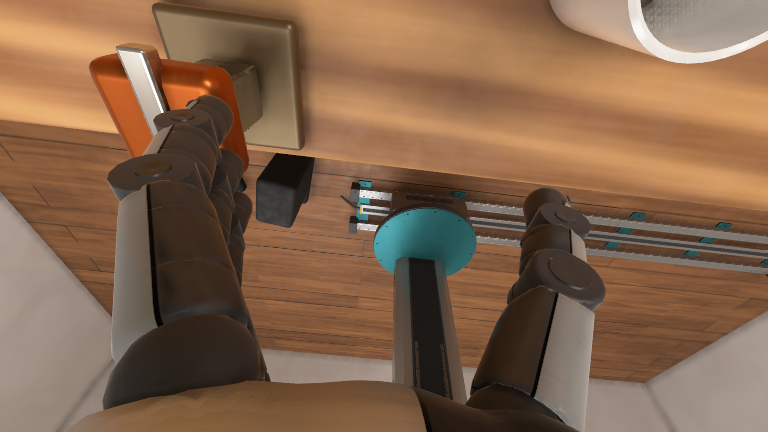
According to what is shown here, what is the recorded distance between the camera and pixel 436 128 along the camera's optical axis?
231mm

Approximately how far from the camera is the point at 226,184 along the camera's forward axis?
0.110 m

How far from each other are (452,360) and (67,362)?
2.507 m

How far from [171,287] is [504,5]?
22.5cm

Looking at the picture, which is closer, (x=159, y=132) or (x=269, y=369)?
(x=159, y=132)

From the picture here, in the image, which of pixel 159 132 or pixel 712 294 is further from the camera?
pixel 712 294

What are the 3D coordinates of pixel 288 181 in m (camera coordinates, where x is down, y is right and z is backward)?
(-0.122, -0.338, -1.008)

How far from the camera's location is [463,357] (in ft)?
7.657

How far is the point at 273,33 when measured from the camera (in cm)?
18.2

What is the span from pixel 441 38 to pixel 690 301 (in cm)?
252.3

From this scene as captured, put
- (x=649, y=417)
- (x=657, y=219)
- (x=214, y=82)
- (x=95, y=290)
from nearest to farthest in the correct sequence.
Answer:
(x=214, y=82) < (x=657, y=219) < (x=95, y=290) < (x=649, y=417)

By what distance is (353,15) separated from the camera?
18.6 centimetres

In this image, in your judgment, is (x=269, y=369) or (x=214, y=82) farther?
(x=269, y=369)

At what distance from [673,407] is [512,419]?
11.506 feet

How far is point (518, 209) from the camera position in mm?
1323

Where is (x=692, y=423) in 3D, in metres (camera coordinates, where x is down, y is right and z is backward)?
(1.546, 2.298, -2.121)

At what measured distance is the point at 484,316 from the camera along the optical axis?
1952 millimetres

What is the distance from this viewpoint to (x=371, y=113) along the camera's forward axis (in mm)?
225

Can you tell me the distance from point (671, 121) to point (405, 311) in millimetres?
931

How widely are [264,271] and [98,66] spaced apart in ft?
5.794

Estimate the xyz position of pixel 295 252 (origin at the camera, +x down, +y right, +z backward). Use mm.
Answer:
(208, -504, -1620)

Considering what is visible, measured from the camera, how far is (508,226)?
1405 millimetres

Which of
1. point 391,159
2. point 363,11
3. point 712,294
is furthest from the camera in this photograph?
point 712,294
